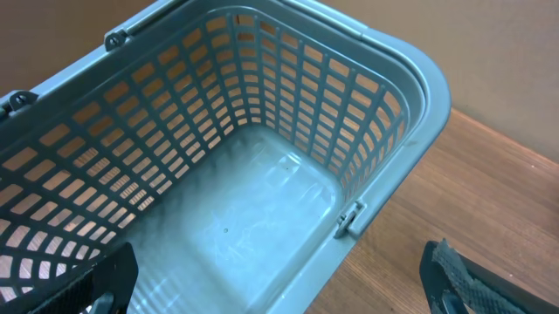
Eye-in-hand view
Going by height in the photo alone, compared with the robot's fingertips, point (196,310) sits lower.
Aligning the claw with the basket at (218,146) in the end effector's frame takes 4 in to the left and 5 in down.
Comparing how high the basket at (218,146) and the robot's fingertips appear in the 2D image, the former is higher.
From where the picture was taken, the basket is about 20 in away.
